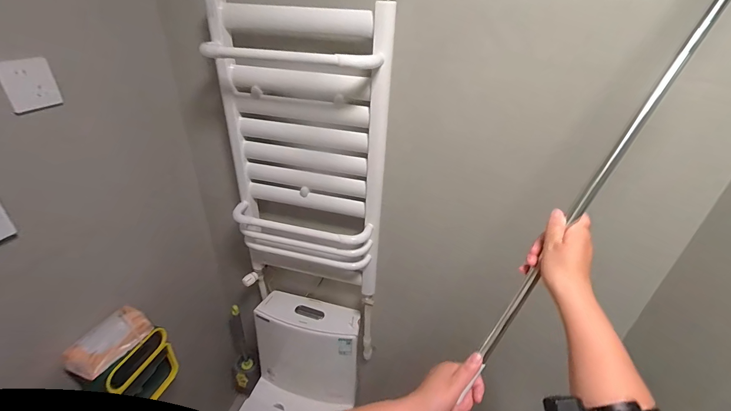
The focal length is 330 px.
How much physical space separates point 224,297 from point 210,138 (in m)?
0.637

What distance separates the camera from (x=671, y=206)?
0.800 meters

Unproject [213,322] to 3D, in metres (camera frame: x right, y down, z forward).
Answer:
(-0.610, 0.470, 1.343)

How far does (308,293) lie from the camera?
1.197m

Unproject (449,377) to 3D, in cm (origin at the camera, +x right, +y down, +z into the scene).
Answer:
(11.9, 24.4, 47.4)

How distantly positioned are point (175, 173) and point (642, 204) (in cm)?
132.2

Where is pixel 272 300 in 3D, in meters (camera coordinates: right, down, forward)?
(-0.327, 0.335, 1.176)

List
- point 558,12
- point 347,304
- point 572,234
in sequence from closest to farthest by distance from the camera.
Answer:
1. point 572,234
2. point 558,12
3. point 347,304

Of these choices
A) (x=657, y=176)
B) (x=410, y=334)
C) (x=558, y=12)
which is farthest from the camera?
(x=410, y=334)

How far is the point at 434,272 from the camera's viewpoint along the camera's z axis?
51.97 inches

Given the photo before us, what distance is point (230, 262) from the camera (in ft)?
4.154

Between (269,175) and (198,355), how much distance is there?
2.970ft

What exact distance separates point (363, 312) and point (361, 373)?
1.109 feet

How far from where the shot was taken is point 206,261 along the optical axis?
1.232 meters

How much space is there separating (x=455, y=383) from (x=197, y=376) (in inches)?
52.17

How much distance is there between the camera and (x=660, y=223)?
823mm

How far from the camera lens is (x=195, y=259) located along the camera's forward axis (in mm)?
1199

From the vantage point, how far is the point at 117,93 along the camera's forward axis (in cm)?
97.2

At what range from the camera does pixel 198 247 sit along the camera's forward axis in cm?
118.4

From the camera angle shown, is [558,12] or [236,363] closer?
[558,12]

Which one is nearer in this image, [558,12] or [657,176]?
[558,12]

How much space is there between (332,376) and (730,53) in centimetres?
138.4
